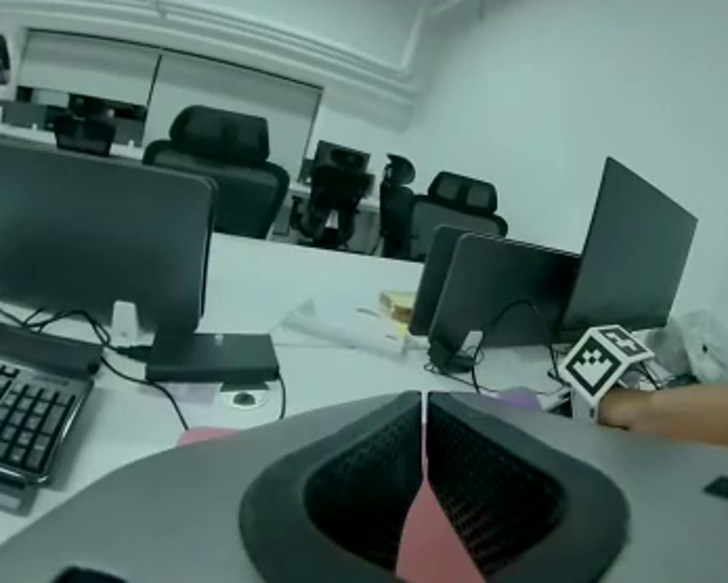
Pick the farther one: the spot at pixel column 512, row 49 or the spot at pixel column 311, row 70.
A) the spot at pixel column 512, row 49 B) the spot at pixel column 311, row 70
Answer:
B
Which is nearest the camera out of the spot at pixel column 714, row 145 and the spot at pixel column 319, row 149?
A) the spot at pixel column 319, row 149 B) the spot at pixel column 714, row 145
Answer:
B
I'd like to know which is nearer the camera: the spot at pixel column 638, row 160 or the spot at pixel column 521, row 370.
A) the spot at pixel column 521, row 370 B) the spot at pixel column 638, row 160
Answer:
A
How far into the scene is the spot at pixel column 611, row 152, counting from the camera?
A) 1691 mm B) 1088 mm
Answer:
B
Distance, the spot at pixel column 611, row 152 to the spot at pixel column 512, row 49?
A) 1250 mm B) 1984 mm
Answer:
A
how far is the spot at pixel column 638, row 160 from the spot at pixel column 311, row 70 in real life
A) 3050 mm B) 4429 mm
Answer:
A
